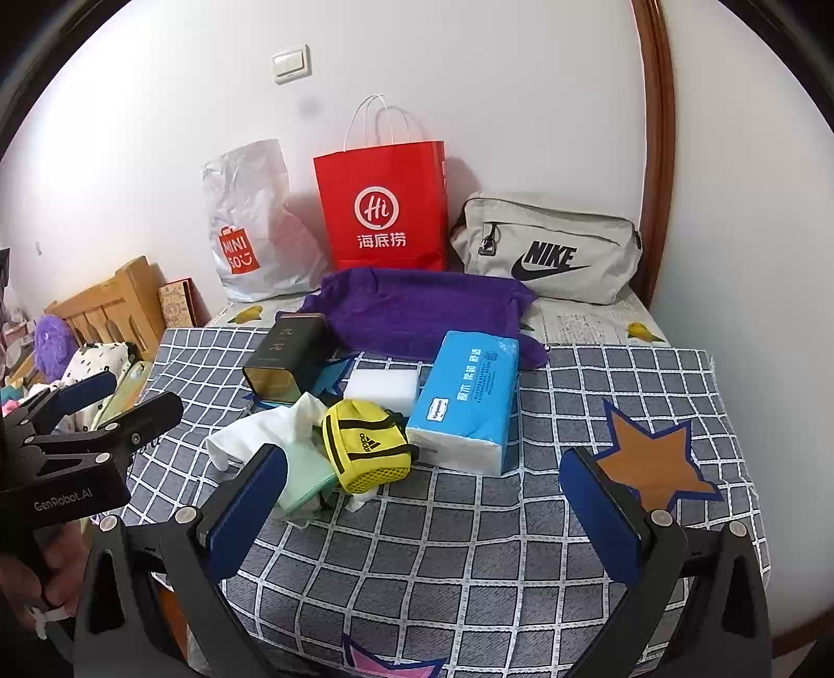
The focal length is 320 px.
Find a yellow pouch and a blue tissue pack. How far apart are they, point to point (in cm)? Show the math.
Yellow pouch: at (369, 452), depth ≈ 27.0 cm
Blue tissue pack: at (458, 422), depth ≈ 27.5 cm
Difference across the image ≈ 8.3 cm
Depth difference = 27.5 − 27.0 = 0.5 cm
Straight-line distance = √(difference across the image² + depth difference²) = √(8.3² + 0.5²) = 8.3 cm
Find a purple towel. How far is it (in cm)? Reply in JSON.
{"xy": [389, 312], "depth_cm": 53.3}
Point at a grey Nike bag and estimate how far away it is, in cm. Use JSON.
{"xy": [566, 255], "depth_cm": 50.4}
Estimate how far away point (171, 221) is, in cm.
68.0
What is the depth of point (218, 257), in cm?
56.5
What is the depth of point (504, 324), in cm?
47.4
